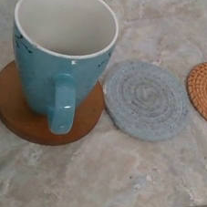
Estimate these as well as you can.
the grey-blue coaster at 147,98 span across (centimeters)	10.0
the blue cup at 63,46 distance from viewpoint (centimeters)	33.5
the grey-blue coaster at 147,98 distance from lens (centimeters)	40.6
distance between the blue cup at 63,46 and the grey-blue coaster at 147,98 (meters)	0.117
